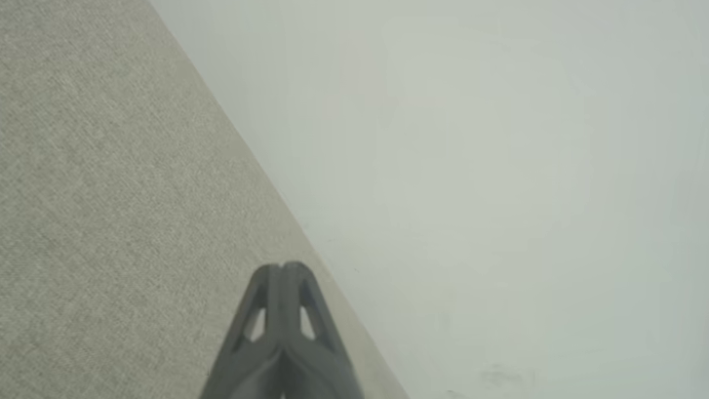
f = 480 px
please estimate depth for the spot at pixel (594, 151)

The camera is 65.4 centimetres from the spot at pixel (594, 151).

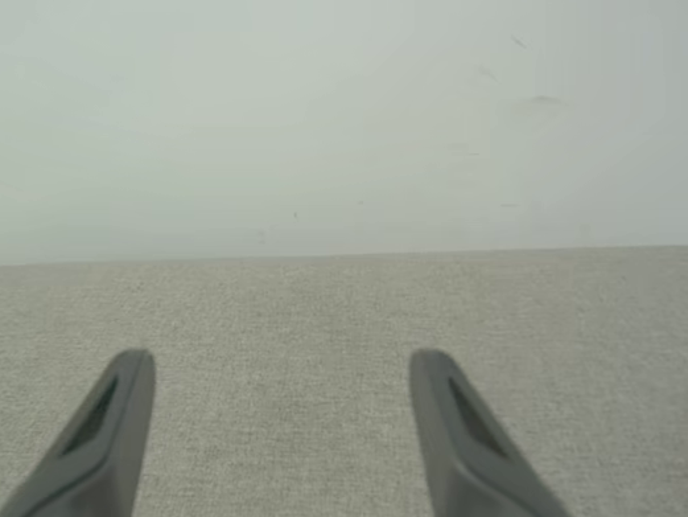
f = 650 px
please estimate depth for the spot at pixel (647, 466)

The camera is 29.3 centimetres from the spot at pixel (647, 466).

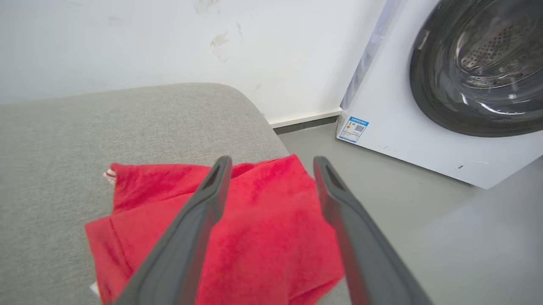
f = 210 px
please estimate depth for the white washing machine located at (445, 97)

The camera is 58.1 centimetres from the white washing machine located at (445, 97).

